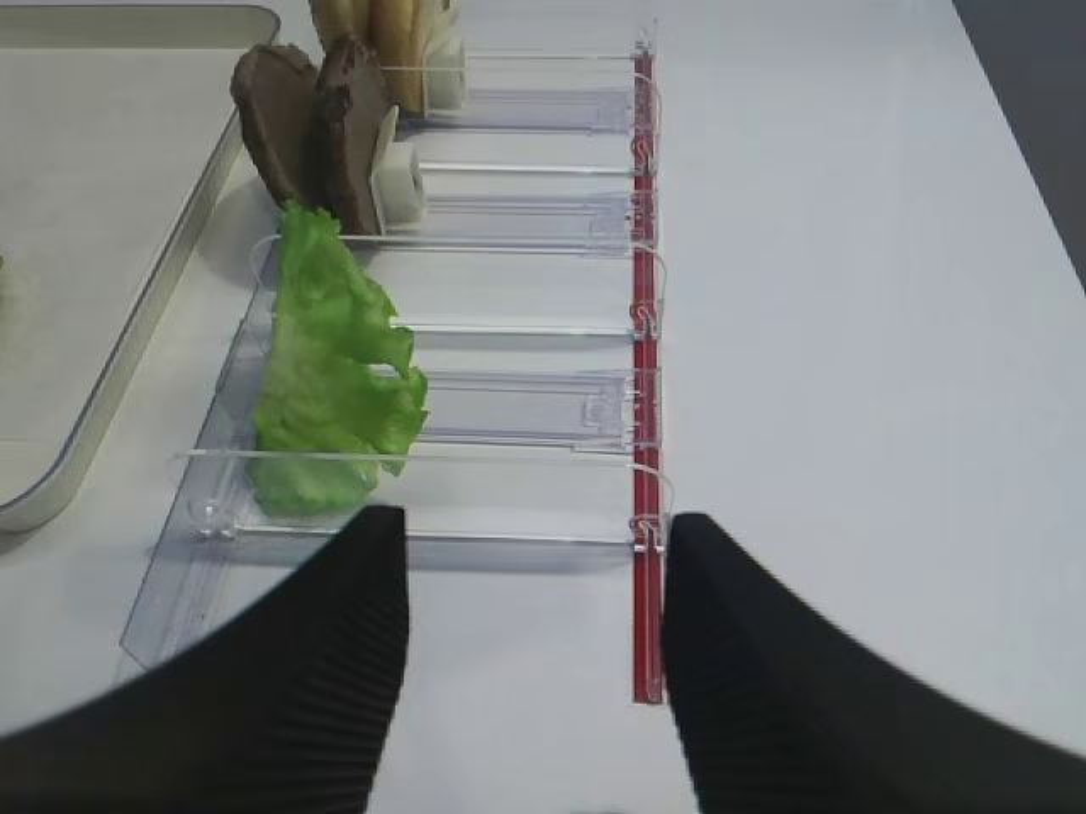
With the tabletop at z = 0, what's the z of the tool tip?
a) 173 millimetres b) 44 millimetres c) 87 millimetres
a) 173 millimetres
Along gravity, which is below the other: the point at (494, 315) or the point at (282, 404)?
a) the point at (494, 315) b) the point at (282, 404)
a) the point at (494, 315)
